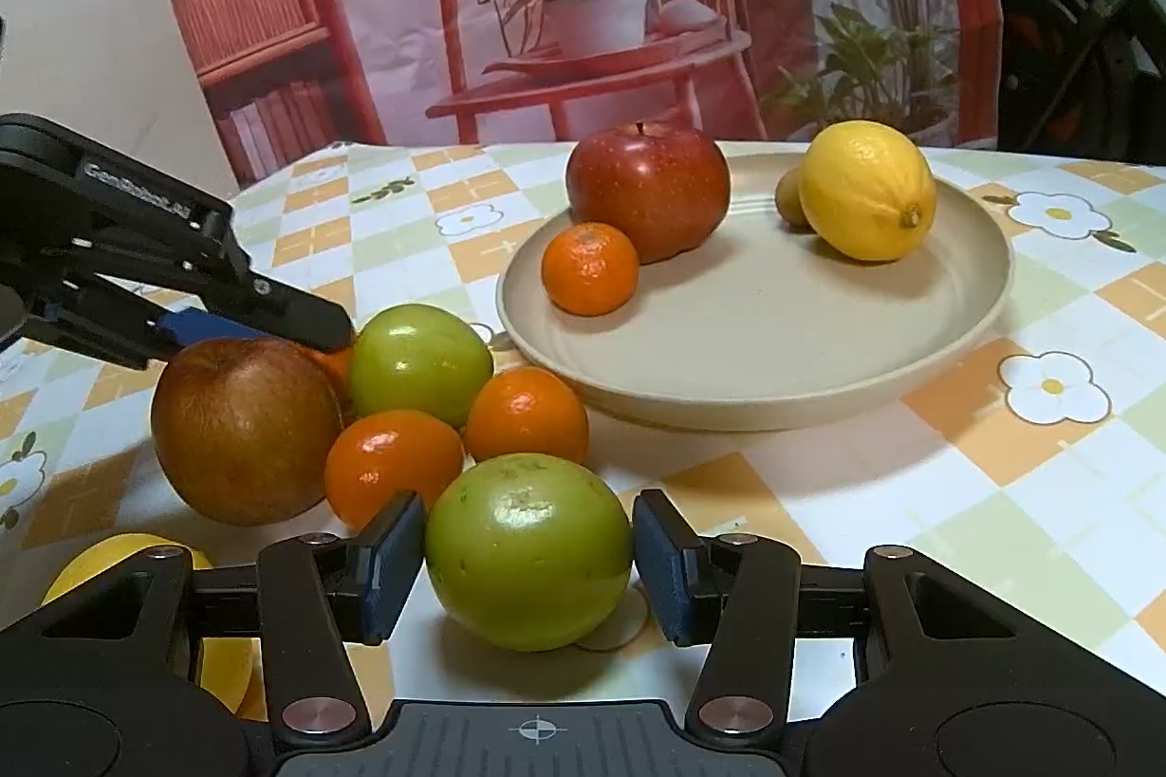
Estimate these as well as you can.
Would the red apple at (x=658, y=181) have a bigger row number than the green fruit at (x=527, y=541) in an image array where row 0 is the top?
no
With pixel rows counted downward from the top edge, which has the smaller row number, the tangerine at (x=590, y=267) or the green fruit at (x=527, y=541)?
the tangerine
